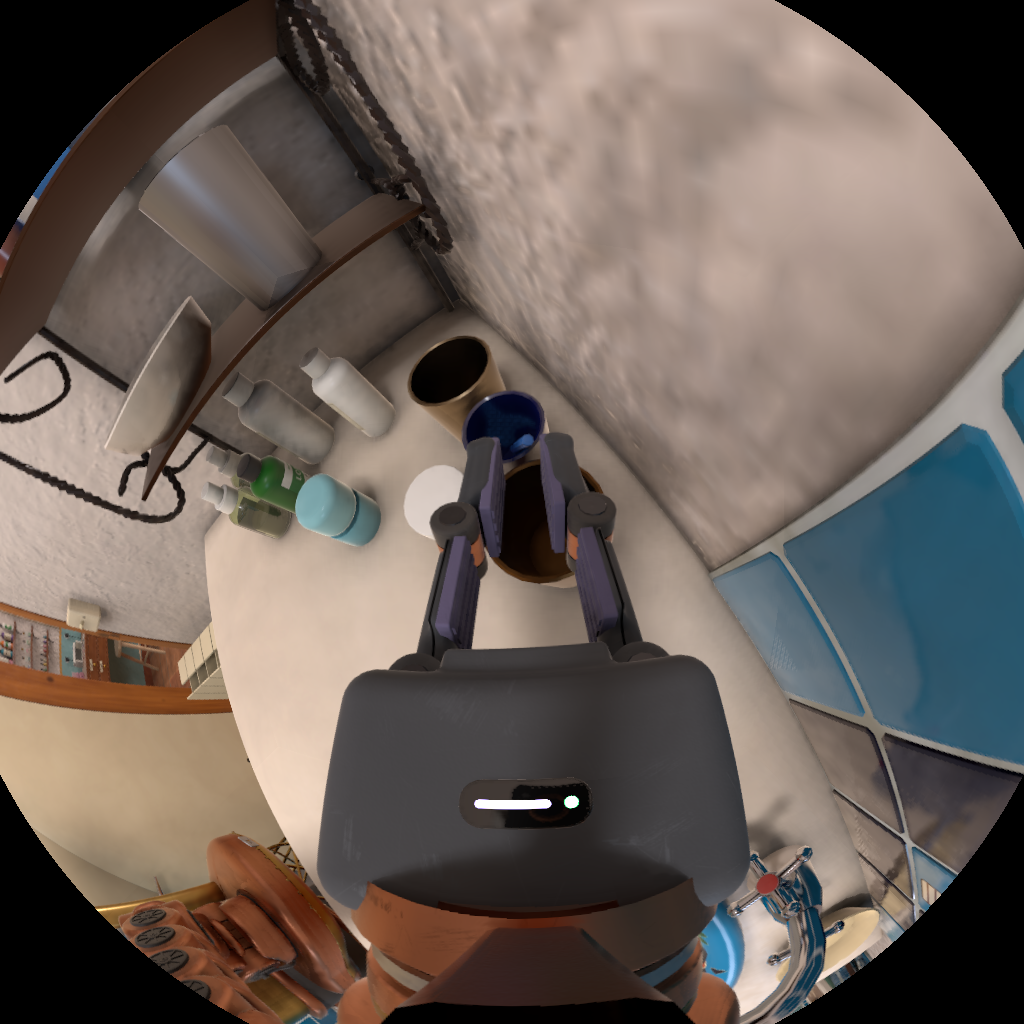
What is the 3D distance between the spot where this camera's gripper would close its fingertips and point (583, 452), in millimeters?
131

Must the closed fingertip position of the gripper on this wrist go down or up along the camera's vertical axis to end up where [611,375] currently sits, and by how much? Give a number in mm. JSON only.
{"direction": "up", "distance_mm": 60}

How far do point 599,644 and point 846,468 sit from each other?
0.079 m

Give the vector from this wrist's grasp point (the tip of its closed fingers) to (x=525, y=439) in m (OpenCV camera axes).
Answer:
(0.002, -0.022, 0.029)

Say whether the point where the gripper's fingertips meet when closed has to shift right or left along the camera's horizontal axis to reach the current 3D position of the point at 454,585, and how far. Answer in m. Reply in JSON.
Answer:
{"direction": "left", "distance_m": 0.019}

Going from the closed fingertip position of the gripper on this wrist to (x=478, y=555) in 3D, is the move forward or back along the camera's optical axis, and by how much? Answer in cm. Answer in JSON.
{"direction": "back", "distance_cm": 2.6}

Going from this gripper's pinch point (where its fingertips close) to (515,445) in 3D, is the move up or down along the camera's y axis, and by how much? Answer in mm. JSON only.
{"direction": "up", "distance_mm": 28}

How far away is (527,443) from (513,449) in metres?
0.070

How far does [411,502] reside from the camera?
0.709ft

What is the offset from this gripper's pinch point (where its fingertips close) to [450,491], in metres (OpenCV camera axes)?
(-0.042, 0.000, 0.074)

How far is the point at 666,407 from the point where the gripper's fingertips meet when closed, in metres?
0.073

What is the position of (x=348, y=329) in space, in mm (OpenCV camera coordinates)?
(-184, -206, 324)

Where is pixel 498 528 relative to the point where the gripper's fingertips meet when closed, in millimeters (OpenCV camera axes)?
(-9, 18, -17)

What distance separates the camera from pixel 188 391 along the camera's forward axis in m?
0.158

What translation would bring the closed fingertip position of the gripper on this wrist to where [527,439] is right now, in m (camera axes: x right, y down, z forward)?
(0.003, -0.022, 0.029)

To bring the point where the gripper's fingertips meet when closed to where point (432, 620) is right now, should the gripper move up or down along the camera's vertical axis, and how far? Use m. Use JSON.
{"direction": "down", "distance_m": 0.038}

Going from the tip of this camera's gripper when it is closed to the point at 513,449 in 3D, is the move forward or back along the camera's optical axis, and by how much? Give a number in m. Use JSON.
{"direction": "forward", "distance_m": 0.098}

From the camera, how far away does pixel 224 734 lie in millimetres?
944

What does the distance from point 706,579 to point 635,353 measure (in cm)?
15.1

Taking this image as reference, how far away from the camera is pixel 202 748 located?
2.596 ft
